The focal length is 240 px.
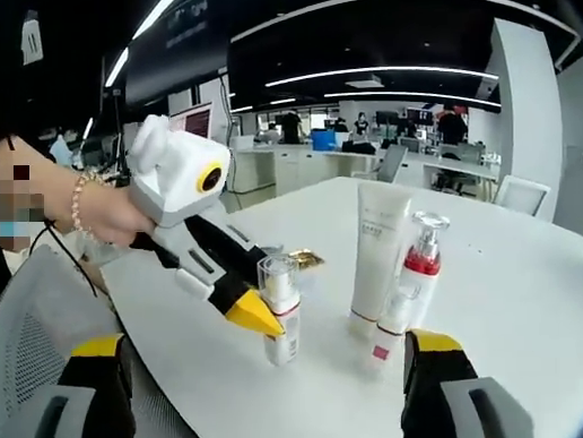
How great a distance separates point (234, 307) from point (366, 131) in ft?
19.533

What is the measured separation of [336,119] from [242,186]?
317.3 centimetres

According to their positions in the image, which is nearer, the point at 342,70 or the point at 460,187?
the point at 460,187

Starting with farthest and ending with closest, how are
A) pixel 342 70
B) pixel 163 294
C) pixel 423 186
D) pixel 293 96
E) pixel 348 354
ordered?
pixel 293 96, pixel 342 70, pixel 423 186, pixel 163 294, pixel 348 354

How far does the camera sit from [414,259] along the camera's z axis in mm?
206

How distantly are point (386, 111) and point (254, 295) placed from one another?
6.046 metres

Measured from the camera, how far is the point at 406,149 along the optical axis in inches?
75.21

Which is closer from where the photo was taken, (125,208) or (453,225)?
(125,208)

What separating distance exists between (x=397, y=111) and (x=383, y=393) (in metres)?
6.023

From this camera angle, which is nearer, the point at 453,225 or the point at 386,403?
the point at 386,403

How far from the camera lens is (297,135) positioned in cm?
440.8

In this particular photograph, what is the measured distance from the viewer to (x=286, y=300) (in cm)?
18.5

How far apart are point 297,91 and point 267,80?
77.9 centimetres

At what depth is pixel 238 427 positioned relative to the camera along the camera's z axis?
0.161 meters

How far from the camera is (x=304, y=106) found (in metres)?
5.396

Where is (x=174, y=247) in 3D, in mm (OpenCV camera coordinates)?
(-91, 22, 170)

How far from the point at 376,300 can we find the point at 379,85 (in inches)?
245.47

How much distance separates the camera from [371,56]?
142.63 inches

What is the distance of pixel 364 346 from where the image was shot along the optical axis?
0.258 metres

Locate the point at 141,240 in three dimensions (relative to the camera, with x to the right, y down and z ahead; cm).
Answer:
(-15.4, 2.1, 21.3)

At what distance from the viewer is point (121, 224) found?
179 millimetres

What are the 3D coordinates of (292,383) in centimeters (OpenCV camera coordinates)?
(0.5, 17.6, 21.5)

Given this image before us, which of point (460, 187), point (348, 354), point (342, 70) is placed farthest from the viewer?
point (342, 70)
